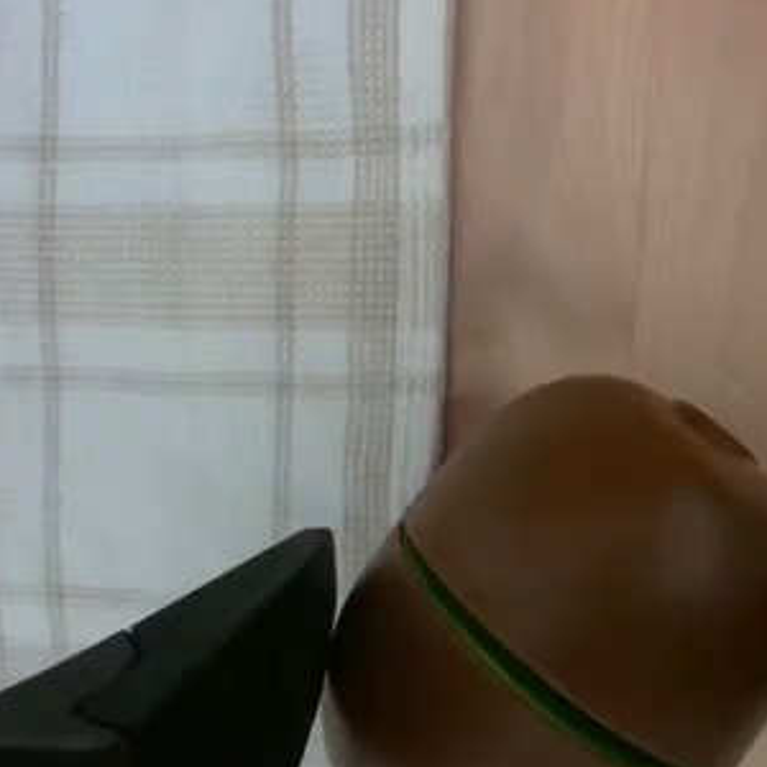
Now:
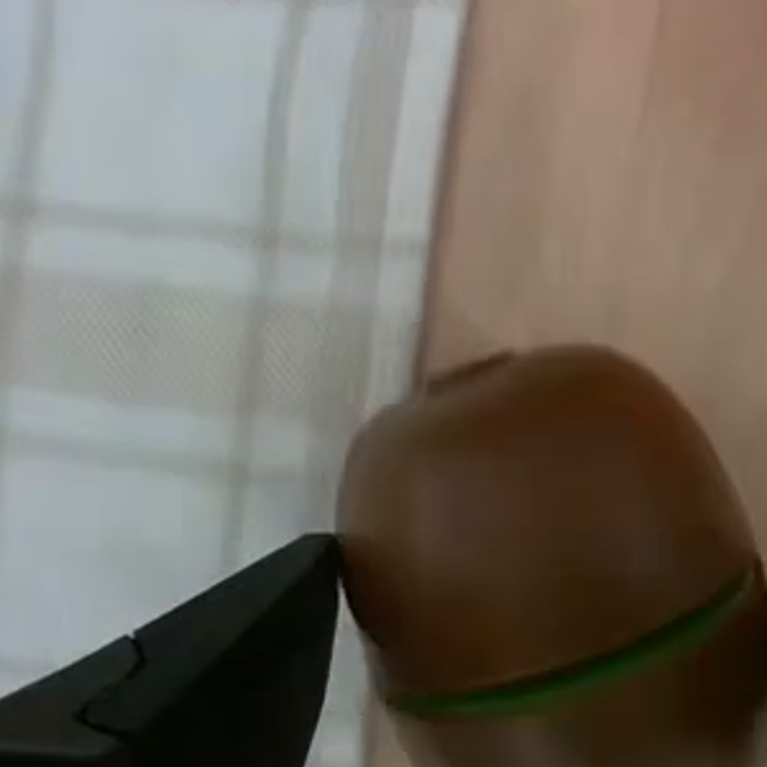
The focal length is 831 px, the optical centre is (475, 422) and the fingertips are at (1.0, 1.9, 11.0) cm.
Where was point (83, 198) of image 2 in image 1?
[106, 129]
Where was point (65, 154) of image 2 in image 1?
[85, 89]
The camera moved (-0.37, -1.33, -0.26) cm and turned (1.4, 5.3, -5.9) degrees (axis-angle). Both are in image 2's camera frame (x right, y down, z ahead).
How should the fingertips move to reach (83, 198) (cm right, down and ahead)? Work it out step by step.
In image 1: (106, 129)
Lens distortion: small
With the camera's turn undone = (106, 129) rotated by (-1.4, -5.3, 5.9) degrees = (47, 97)
Parallax in y = 97 - 198 = -101 px
Pixels from centre = 97 - 422 = -325 px
Depth = (focal length * move down - pixels from centre * move ahead) / parallax = (831 * (-1.33) - (-325) * (-0.26)) / (-101) = (-1105.23 - 84.5) / (-101) = -1189.73 / (-101) = 11.8 cm
Right of the camera = (x - centre x) * depth / focal length = (83 - 475) * 11.8 / 831 = -5.6 cm
Down from the camera = (y - centre y) * depth / focal length = (198 - 422) * 11.8 / 831 = -3.2 cm
From the fingertips = (right, down, depth) - fingertips = (-5.6, -3.2, 11.8) - (1.0, 1.9, 11.0) = (-6.6, -5.1, 0.8) cm
Between the fingers? no
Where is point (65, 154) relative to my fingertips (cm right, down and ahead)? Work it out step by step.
In image 1: (85, 89)
Lens distortion: small
With the camera's turn undone = (85, 89) rotated by (-1.4, -5.3, 5.9) degrees = (29, 54)
Parallax in y = 54 - 154 = -100 px
Pixels from centre = 54 - 422 = -368 px
Depth = (focal length * move down - pixels from centre * move ahead) / parallax = (831 * (-1.33) - (-368) * (-0.26)) / (-100) = (-1105.23 - 95.68) / (-100) = -1200.91 / (-100) = 12.0 cm
Right of the camera = (x - centre x) * depth / focal length = (65 - 475) * 12.0 / 831 = -5.9 cm
Down from the camera = (y - centre y) * depth / focal length = (154 - 422) * 12.0 / 831 = -3.9 cm
From the fingertips = (right, down, depth) - fingertips = (-5.9, -3.9, 12.0) - (1.0, 1.9, 11.0) = (-6.9, -5.8, 1.0) cm
Between the fingers? no
